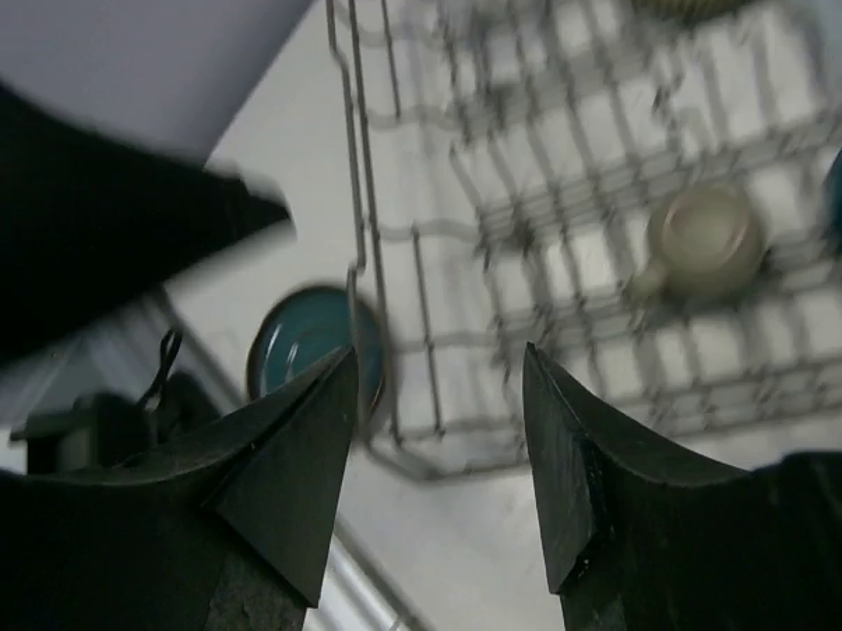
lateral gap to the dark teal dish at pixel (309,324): Left: 0.12 meters
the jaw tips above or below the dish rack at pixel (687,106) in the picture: Below
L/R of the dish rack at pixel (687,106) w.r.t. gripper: Right
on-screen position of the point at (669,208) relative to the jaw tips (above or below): Above
